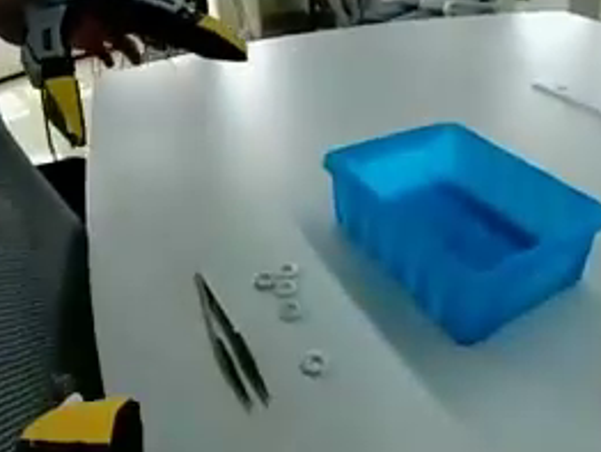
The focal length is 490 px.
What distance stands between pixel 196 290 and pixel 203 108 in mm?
341

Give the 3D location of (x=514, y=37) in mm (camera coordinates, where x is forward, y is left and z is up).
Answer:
(828, -407, 371)

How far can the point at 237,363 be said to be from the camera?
26.2 centimetres

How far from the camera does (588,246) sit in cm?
25.5

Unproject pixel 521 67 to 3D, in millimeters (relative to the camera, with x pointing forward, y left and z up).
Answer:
(660, -333, 245)

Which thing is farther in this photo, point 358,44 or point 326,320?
point 358,44

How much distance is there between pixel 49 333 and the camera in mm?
286

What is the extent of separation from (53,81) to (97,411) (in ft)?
0.898

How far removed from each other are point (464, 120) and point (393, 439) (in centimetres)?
39.3

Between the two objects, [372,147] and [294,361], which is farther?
[372,147]

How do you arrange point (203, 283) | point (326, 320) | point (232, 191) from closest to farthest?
point (326, 320) → point (203, 283) → point (232, 191)

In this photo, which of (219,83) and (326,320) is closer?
(326,320)

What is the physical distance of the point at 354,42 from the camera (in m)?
0.826

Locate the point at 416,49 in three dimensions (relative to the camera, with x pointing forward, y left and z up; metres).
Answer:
(0.768, -0.189, 0.301)

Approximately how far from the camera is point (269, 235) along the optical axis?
0.361 meters

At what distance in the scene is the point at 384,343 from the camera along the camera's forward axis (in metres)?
0.263

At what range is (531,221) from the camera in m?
0.313

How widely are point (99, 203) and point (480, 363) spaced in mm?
352

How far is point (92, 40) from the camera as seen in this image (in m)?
0.356

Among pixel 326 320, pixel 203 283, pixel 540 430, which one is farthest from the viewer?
pixel 203 283

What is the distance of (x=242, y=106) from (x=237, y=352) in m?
0.387

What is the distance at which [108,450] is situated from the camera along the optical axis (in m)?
0.090

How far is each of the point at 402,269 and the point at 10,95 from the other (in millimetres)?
4261
